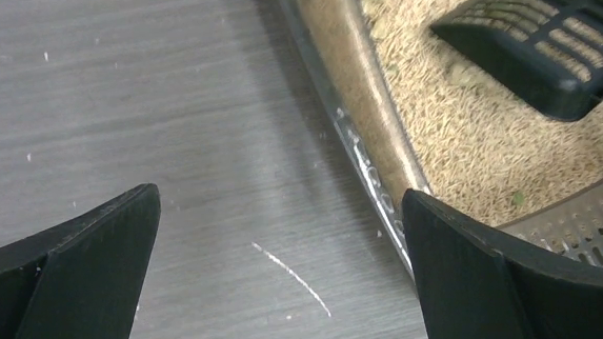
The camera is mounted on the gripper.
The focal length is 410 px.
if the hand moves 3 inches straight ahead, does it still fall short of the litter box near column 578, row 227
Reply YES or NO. NO
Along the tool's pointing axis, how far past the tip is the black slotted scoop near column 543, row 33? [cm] 13.8
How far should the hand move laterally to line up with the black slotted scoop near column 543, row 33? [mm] 165 to the right
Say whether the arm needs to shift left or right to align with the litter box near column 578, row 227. right
